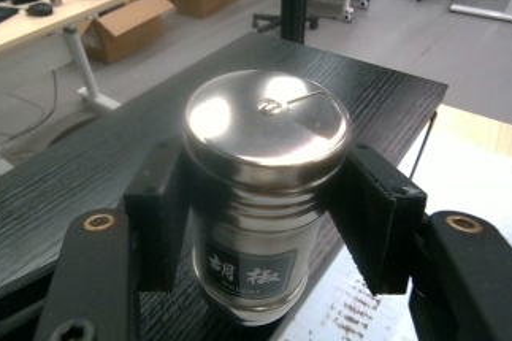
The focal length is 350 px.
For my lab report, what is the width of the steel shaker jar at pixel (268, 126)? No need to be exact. 31 mm
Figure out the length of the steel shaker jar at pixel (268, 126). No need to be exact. 69 mm
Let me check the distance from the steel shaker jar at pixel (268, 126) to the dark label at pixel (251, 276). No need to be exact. 40 mm
